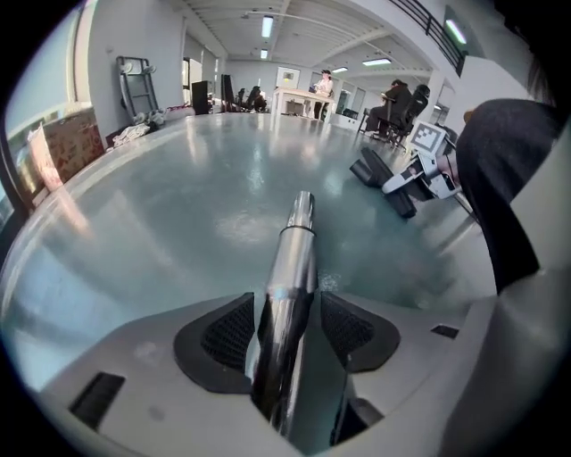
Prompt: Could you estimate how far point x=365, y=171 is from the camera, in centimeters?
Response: 31.6 centimeters

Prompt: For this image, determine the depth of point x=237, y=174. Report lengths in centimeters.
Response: 27.1 centimeters

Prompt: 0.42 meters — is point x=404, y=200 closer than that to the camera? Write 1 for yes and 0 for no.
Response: 1

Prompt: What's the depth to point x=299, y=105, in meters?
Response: 5.021 meters

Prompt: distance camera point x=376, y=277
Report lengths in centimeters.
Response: 15.3 centimeters

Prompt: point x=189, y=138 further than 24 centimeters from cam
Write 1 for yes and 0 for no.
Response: 1

